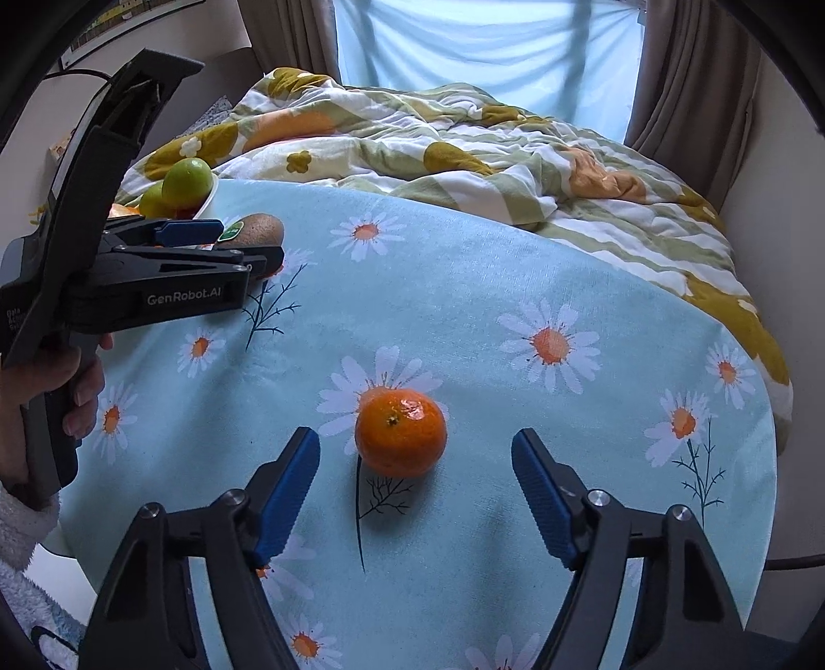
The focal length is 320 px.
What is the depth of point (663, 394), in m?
0.142
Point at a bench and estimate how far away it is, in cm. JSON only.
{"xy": [464, 289], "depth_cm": 18.5}
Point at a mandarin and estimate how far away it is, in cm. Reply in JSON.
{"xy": [401, 432], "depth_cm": 11.3}
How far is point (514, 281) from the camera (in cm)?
18.7
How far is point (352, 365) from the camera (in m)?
0.163
